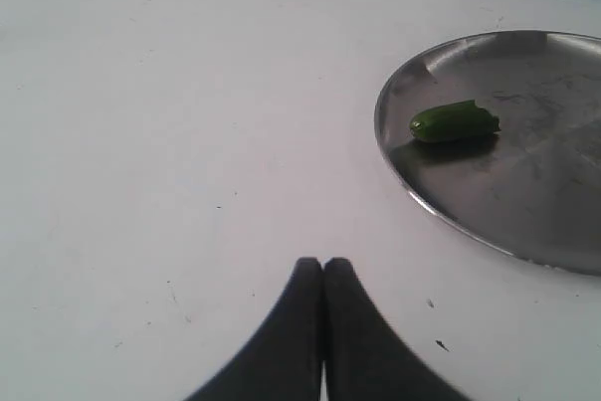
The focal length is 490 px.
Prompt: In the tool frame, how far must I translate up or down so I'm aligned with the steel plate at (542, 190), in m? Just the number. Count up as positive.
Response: -0.054

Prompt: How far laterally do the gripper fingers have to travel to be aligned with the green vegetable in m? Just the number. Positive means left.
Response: -0.095

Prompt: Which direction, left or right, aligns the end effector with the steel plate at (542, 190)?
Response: right

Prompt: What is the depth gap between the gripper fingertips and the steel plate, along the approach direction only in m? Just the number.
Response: 0.184

